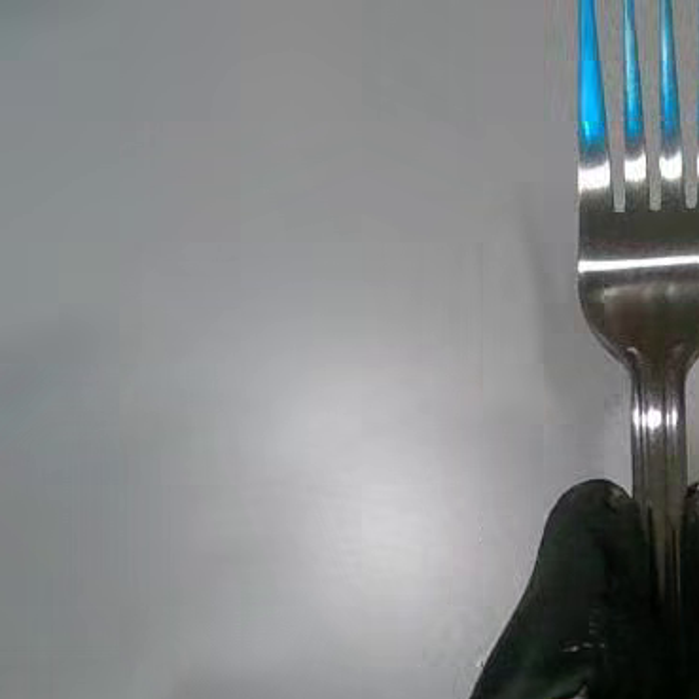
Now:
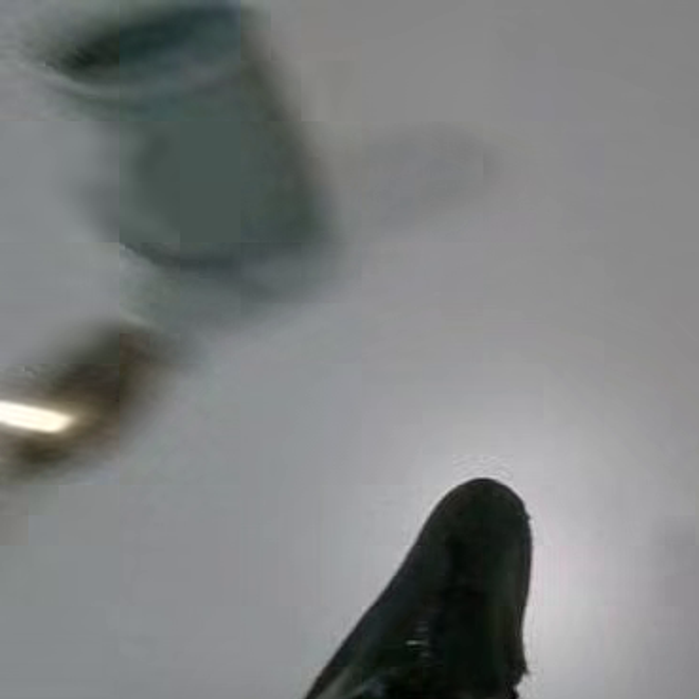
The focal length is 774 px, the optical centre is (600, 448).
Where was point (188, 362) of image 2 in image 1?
out of view
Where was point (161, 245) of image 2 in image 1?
out of view
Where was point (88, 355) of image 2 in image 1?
out of view
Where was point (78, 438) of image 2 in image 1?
out of view
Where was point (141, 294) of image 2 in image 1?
out of view
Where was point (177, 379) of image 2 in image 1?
out of view
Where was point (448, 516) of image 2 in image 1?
on the gripper
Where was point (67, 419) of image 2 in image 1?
out of view
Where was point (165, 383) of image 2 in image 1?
out of view
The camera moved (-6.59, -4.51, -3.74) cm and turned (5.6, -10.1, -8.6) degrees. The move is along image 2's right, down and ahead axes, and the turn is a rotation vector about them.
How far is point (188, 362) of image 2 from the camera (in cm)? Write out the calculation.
Same point in image 1: out of view, so can't triangulate
Depth by eye ≈ 27.4 cm
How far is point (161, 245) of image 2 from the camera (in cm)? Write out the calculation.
Same point in image 1: out of view, so can't triangulate
Depth by eye ≈ 28.3 cm
